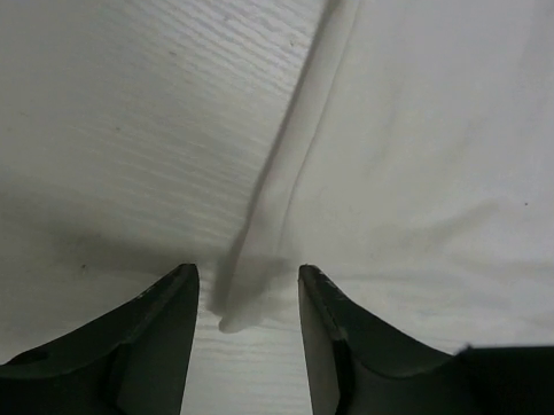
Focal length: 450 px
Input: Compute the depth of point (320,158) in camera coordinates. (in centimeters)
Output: 16.2 cm
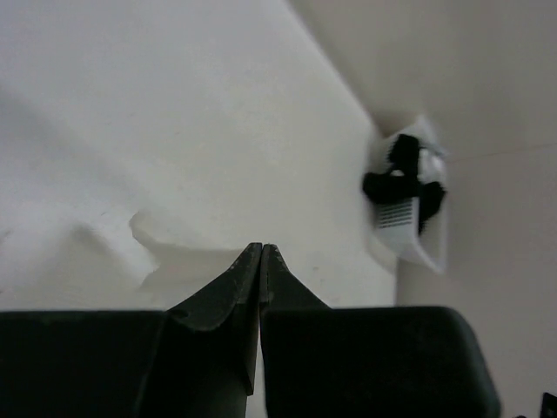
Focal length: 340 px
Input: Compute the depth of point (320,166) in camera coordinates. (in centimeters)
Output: 64.1 cm
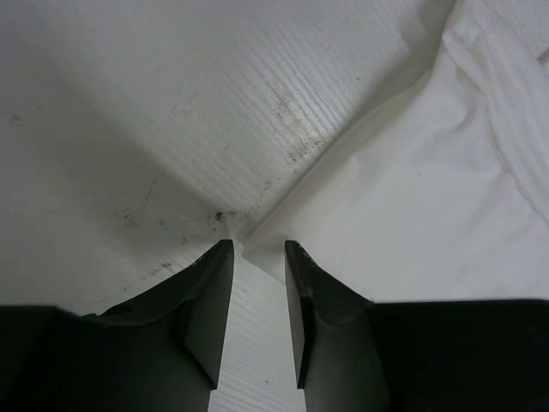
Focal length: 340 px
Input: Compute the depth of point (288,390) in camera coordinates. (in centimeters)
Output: 20.8 cm
